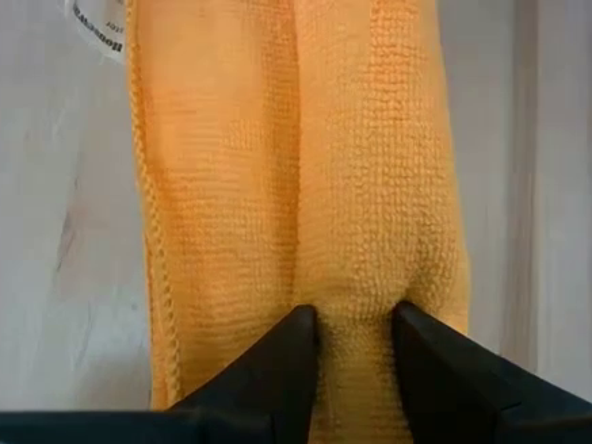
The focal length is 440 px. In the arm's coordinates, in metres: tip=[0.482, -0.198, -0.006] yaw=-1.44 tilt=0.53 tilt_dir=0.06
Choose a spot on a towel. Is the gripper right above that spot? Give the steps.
Towel: pixel (354, 301)
Spot straight below the gripper: (349, 325)
Error right in the picture ≈ 0.000 m
Error up in the picture ≈ 0.006 m
Picture right, in the arm's axes = (cos(yaw), sin(yaw)) = (cos(-1.44), sin(-1.44)) = (0.130, -0.991)
Picture up, in the arm's axes = (-sin(yaw), cos(yaw)) = (0.991, 0.130)
Move = error right × picture right + error up × picture up = 0.000 × (0.130, -0.991) + 0.006 × (0.991, 0.130) = (0.006, 0.001) m
New position = tip + move = (0.482, -0.198) + (0.006, 0.001) = (0.488, -0.197) m
Length of the move = √(0.006² + 0.001²) = 0.006 m
Lined up (within 0.02 m)? 0.006 < 0.02, so yes
